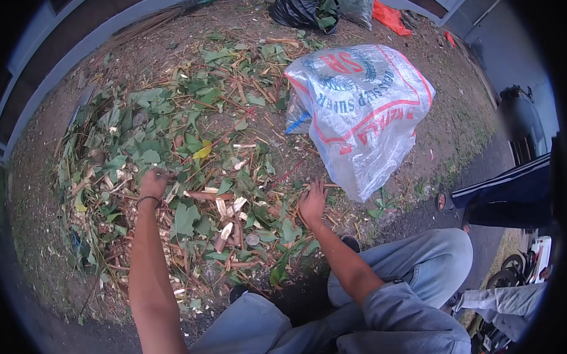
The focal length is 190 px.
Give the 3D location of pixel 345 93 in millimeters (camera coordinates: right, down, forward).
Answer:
(161, -214, 433)

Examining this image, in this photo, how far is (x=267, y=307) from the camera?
0.432 m

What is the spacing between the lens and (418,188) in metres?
0.783

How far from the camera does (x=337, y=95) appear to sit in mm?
439

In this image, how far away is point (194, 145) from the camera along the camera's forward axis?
57.7 cm

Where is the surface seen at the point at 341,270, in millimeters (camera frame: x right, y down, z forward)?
(135, 212, 381)

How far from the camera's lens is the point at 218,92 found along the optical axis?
652 millimetres

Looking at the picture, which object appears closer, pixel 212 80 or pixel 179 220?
pixel 179 220

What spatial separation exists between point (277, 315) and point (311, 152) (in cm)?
56.4

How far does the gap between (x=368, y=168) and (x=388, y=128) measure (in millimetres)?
129

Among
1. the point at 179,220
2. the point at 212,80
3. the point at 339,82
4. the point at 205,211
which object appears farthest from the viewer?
the point at 212,80

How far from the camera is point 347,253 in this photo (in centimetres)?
39.9

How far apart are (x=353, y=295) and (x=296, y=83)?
0.513 metres

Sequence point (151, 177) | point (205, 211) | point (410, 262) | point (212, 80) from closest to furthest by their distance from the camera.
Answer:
point (410, 262)
point (151, 177)
point (205, 211)
point (212, 80)

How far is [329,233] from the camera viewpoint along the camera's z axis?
48.2 centimetres

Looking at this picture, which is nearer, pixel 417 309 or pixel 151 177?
pixel 417 309

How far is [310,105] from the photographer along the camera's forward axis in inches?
19.07

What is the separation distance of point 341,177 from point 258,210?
26.3cm

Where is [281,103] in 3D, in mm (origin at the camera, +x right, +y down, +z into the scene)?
(-7, -289, 711)

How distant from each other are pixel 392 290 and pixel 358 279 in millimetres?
94

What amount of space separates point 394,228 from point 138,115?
1.143 metres

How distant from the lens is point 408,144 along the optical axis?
0.545m

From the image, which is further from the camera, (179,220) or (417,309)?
(179,220)
